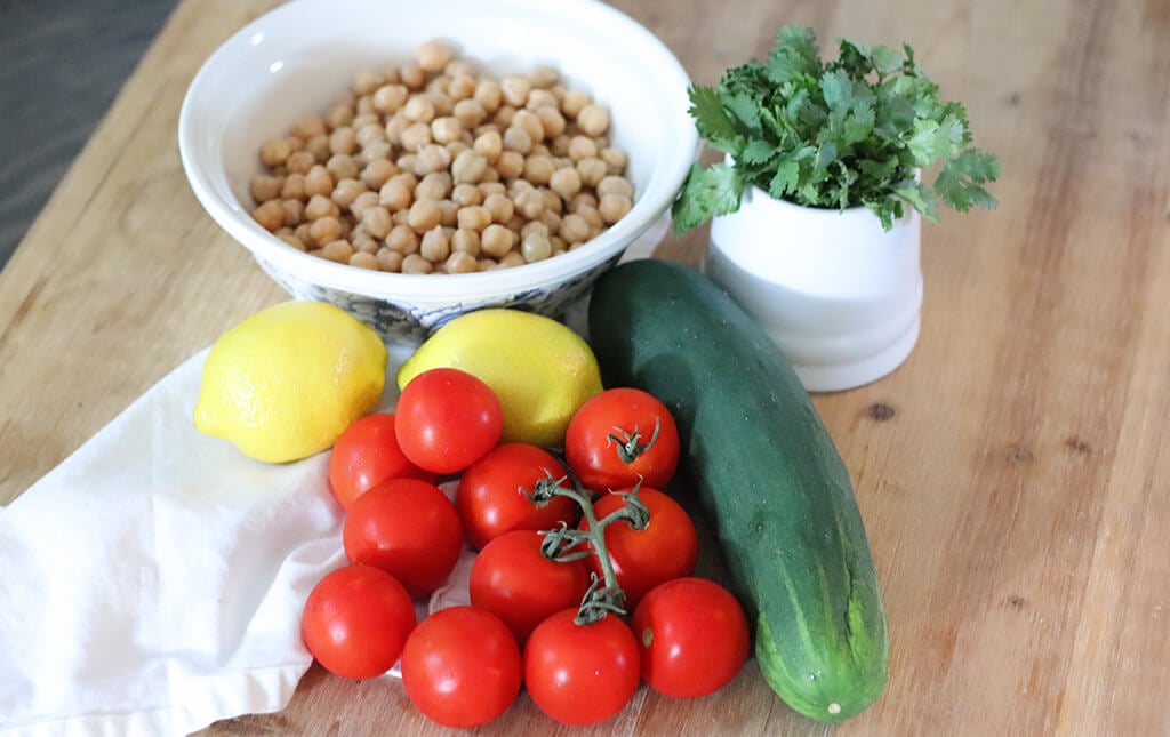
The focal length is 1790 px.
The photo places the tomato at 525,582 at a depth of 654 mm.
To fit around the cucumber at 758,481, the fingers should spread 55 mm.
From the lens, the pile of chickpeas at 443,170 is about 813 mm away.
